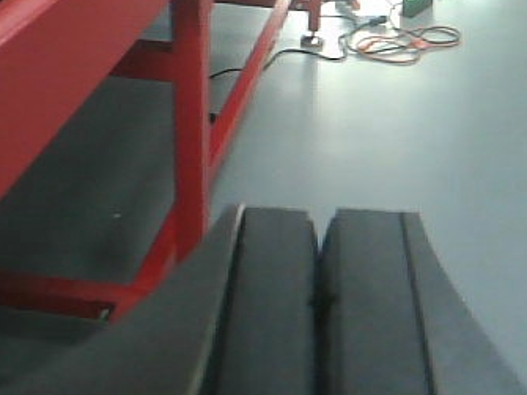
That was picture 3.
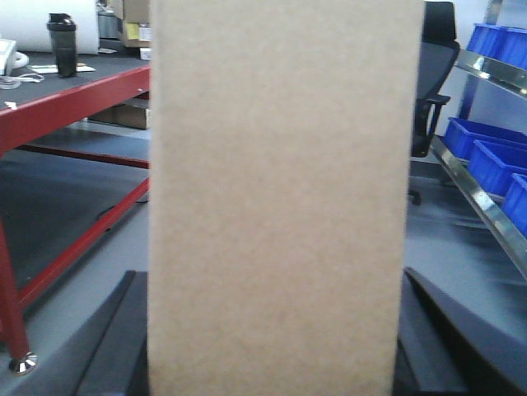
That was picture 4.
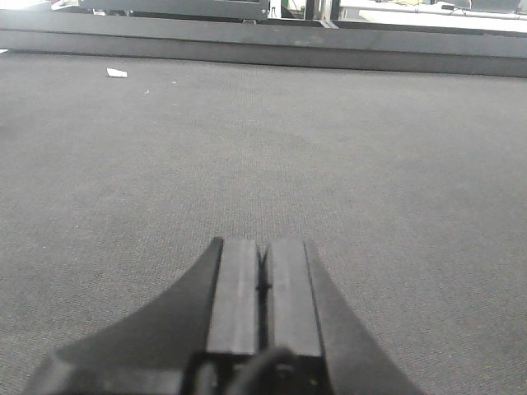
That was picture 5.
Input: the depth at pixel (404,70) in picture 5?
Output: 0.94 metres.
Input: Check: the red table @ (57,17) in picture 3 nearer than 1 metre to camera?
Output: Yes.
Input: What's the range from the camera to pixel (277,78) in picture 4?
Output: 0.07 metres.
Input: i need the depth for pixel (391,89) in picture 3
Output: 2.20 metres.
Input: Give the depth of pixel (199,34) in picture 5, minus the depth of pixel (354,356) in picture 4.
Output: 0.94 metres.
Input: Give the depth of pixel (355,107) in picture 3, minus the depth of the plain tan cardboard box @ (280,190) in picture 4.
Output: 2.04 metres.
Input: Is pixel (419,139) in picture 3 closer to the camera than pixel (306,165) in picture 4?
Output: No.
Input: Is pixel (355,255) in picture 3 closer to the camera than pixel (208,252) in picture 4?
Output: No.
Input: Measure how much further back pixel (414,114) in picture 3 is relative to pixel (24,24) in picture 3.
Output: 1.58 metres.
